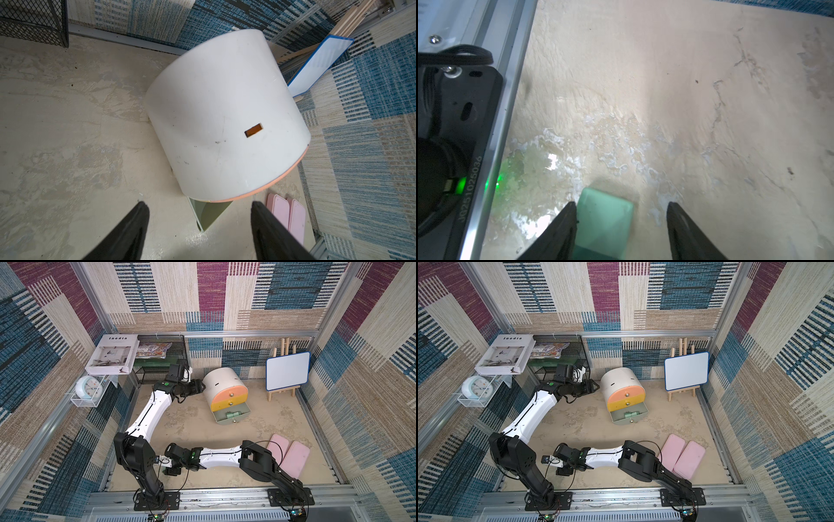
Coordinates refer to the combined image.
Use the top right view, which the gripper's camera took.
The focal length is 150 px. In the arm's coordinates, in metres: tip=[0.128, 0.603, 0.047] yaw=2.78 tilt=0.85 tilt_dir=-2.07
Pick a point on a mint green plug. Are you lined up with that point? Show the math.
Mint green plug: at (605, 223)
Spot straight below the gripper: (622, 210)
Error right in the image ≈ -0.012 m
Error up in the image ≈ -0.008 m
Image right, in the arm's axes = (cos(yaw), sin(yaw)) = (cos(2.78), sin(2.78)) = (-0.935, 0.354)
Image up, in the arm's axes = (-sin(yaw), cos(yaw)) = (-0.354, -0.935)
Move = error right × image right + error up × image up = -0.012 × (-0.935, 0.354) + (-0.008) × (-0.354, -0.935) = (0.014, 0.003) m
Goal = tip + move = (0.128, 0.603) + (0.014, 0.003) = (0.142, 0.606) m
Distance to move = √(0.014² + 0.003²) = 0.014 m
Lined up (within 0.02 m)? 0.014 < 0.02, so yes
